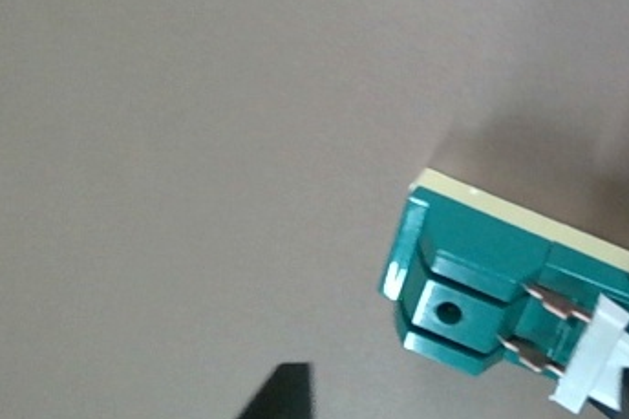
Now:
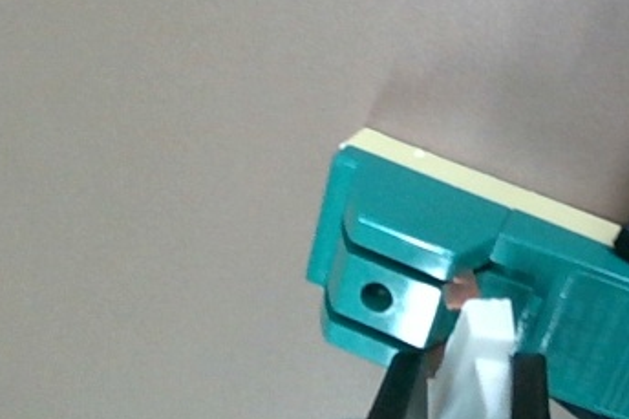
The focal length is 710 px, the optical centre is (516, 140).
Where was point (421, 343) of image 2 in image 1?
[485, 349]
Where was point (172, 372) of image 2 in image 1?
[246, 359]
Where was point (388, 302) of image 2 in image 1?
[458, 317]
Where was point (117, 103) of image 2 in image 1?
[213, 136]
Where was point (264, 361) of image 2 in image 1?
[328, 352]
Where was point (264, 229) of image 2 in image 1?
[335, 245]
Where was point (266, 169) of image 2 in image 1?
[340, 196]
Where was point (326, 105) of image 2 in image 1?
[395, 147]
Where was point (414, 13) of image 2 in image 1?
[475, 78]
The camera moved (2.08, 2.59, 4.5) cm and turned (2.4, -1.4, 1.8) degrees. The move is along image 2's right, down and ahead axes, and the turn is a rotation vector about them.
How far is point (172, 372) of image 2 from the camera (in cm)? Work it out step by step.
Match in image 1: (246, 359)
Lens distortion: small
With the camera's turn undone = (246, 359) rotated by (-2.4, 1.4, -1.8) degrees = (270, 398)
Parallax in x = 270 − 172 = 98 px
Pixels from centre = 270 − 516 = -246 px
Depth = (focal length × move right − pixels from centre × move ahead) / parallax = (710 × 2.08 − (-246) × 4.5) / 98 = (1476.8 − (-1107)) / 98 = 2583.8 / 98 = 26.4 cm
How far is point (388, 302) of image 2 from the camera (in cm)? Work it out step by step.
Match in image 1: (458, 317)
Lens distortion: small
With the camera's turn undone = (458, 317) rotated by (-2.4, 1.4, -1.8) degrees = (481, 350)
Parallax in x = 481 − 388 = 93 px
Pixels from centre = 481 − 516 = -35 px
Depth = (focal length × move right − pixels from centre × move ahead) / parallax = (710 × 2.08 − (-35) × 4.5) / 93 = (1476.8 − (-157.5)) / 93 = 1634.3 / 93 = 17.6 cm
